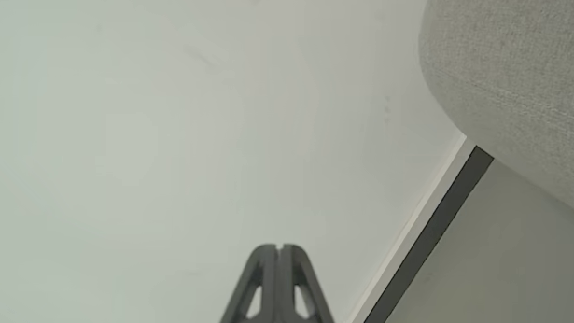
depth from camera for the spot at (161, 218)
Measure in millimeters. 696 mm.
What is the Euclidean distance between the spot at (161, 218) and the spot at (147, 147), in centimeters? 11.6 cm.
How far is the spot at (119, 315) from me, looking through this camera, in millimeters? 744 mm.
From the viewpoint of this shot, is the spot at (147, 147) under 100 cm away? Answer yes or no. Yes.
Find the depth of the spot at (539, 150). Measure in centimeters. 27.4 cm.
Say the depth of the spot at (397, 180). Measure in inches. 29.1 in.
